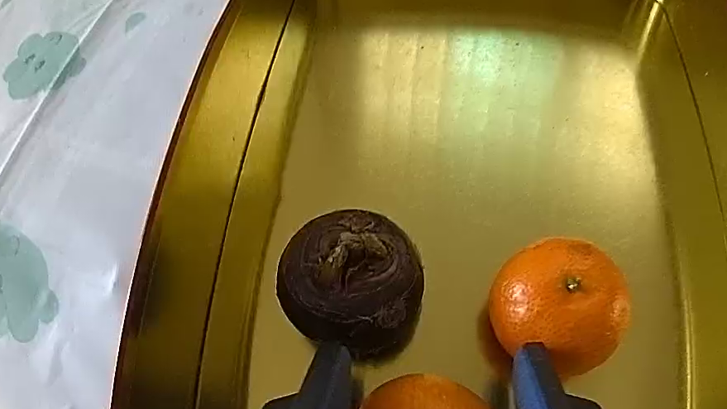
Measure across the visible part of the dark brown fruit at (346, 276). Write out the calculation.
True size ≈ 3.9 cm
Edges: (282, 252), (419, 305)
Size in the image = √((419 - 282)² + (305 - 252)²) = 147 px
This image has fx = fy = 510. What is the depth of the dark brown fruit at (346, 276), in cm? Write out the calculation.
Depth = focal length × true size / size in the image = 510 × 3.9 / 147 = 13.5 cm
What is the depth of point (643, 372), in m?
0.15
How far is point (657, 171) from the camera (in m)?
0.18
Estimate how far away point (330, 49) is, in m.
0.19
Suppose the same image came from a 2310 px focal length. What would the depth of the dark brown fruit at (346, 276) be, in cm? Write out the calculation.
Depth = focal length × true size / size in the image = 2310 × 3.9 / 147 = 61.3 cm
